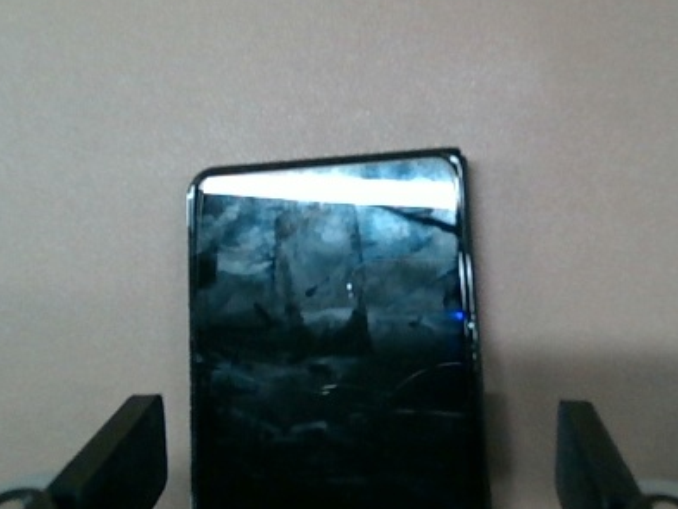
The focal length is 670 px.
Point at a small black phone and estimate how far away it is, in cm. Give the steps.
Position in the image: (340, 468)
Endpoints: (193, 372), (481, 366)
Apparent span = sqrt((481 - 193)^2 + (372 - 366)^2) = 288 px
Physical span: about 7.3 cm
Depth = focal length * physical span / apparent span = 670 * 7.3 / 288 = 17.0 cm
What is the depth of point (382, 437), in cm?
16.2
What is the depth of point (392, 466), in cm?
16.1
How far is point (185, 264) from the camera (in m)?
0.18
